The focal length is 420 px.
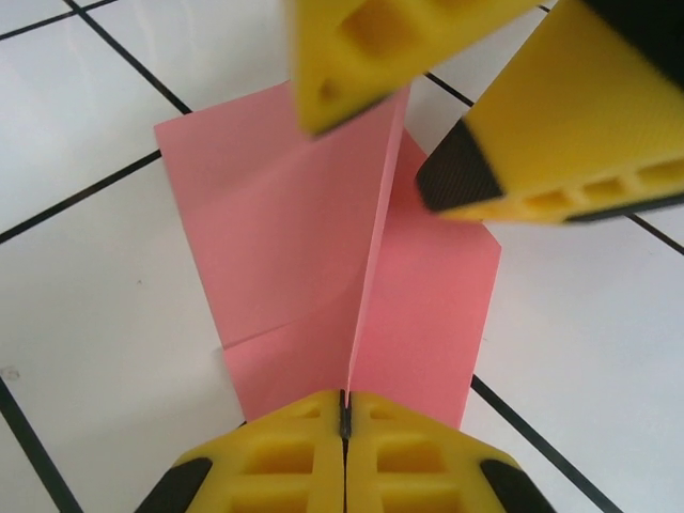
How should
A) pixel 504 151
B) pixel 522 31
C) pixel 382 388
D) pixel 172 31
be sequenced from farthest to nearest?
1. pixel 522 31
2. pixel 172 31
3. pixel 382 388
4. pixel 504 151

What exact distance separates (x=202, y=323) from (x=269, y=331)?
2.1 centimetres

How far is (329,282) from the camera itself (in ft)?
0.45

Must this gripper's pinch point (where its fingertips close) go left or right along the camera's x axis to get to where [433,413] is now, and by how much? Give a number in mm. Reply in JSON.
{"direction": "right", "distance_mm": 25}

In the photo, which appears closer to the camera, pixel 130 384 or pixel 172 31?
pixel 130 384

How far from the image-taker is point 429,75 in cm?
19.7

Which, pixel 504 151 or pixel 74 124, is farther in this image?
pixel 74 124

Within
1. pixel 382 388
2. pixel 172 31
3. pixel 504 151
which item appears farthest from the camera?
pixel 172 31

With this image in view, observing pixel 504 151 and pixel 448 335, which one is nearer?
pixel 504 151

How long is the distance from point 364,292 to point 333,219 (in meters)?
0.03

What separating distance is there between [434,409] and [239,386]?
56 mm

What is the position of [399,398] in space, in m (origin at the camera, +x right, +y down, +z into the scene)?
(0.017, 0.040, 0.123)

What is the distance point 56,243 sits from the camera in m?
0.14

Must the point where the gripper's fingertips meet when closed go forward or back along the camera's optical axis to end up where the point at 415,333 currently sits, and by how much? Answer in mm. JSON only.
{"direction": "forward", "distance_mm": 39}

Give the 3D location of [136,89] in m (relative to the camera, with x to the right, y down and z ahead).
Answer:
(-0.085, -0.071, 0.176)

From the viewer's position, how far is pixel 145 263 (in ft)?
0.45

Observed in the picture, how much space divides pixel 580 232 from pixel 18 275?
194 mm

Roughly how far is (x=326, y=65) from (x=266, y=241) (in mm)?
84

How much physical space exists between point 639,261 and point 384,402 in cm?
12.7

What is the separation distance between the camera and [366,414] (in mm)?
80

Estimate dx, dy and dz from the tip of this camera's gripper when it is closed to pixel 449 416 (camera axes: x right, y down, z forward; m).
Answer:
(0.030, 0.011, 0.027)

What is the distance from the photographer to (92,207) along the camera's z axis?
5.70 inches

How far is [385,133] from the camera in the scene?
0.565ft

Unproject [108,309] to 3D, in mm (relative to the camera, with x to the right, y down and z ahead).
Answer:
(-70, 15, 128)

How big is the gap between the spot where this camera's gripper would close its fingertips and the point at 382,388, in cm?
3.2

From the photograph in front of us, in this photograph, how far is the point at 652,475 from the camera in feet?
0.39

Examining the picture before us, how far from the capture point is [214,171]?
157 mm
